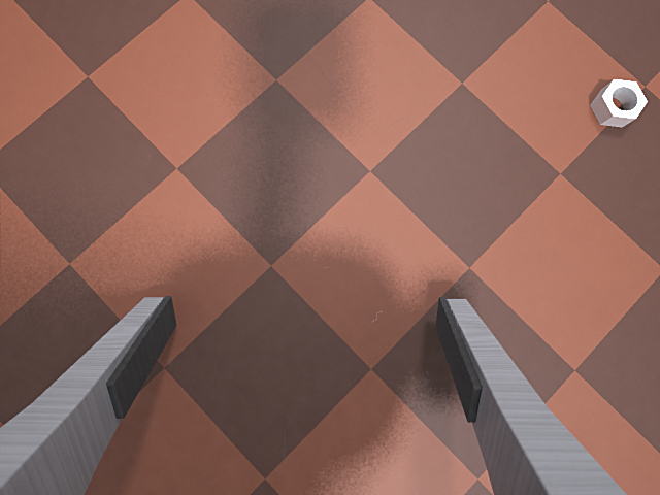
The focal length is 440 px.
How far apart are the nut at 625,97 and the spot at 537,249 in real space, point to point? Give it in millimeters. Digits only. 60
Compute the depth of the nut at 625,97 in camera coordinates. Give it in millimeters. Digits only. 145
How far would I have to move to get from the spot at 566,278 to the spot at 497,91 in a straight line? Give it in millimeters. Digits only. 66
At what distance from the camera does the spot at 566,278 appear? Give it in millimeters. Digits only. 139
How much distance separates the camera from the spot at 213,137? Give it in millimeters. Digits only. 144
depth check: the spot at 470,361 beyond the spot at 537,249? No
